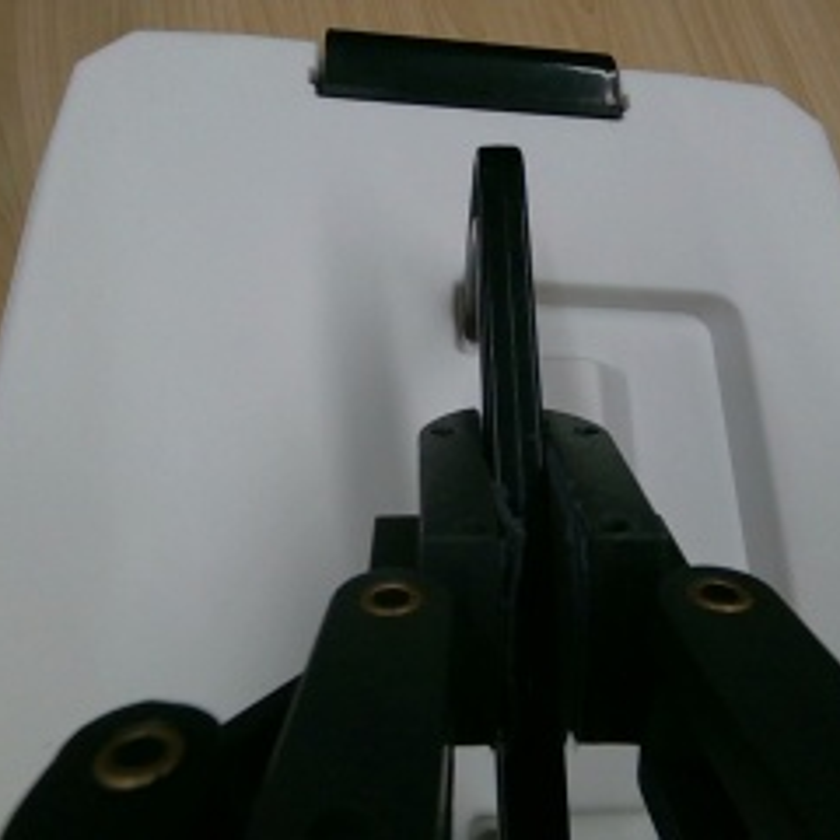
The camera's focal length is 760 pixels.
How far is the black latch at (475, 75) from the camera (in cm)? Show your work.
Actual size: about 6.6 cm
Edge pixels: (321, 62), (620, 89)
Size in pixels = sqrt((620 - 321)^2 + (89 - 62)^2) = 300 px
Depth = focal length * actual size / size in pixels = 760 * 6.6 / 300 = 16.7 cm
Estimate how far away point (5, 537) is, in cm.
10.4
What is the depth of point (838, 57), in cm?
40.0
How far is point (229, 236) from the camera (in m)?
0.143
